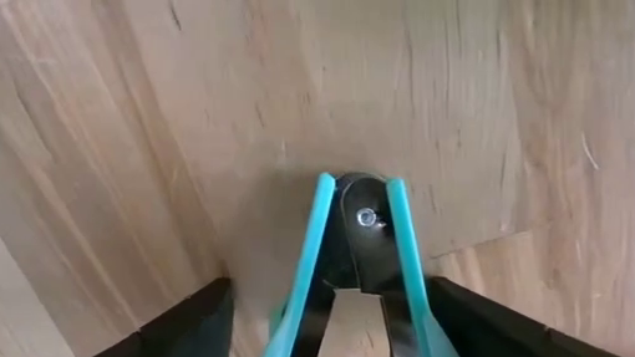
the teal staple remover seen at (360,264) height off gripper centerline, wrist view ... up: 1.5cm
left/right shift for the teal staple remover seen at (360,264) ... right: 0.4cm
